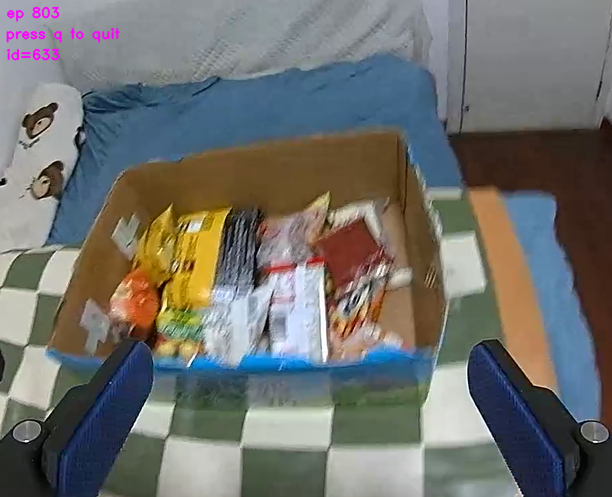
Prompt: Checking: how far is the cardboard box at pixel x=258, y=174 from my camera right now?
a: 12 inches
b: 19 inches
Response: b

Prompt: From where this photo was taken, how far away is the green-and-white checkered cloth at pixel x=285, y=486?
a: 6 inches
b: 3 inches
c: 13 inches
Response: c

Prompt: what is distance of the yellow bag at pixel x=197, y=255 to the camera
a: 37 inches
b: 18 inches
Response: b

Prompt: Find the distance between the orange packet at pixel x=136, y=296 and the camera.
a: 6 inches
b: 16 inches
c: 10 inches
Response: b

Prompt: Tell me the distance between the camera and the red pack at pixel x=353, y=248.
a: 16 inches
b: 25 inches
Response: a

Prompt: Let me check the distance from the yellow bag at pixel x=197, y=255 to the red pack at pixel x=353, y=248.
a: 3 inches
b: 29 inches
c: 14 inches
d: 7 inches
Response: d

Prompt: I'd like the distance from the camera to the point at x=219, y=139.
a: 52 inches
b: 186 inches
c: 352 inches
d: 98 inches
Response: a

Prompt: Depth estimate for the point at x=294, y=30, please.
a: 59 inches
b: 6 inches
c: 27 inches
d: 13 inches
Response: a

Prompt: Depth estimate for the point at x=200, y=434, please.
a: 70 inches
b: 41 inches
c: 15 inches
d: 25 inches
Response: c

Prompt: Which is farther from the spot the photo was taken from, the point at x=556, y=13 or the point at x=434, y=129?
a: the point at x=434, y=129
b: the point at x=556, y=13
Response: b

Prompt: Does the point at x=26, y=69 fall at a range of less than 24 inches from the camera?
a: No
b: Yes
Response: a

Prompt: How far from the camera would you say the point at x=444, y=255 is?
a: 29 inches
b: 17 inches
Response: b

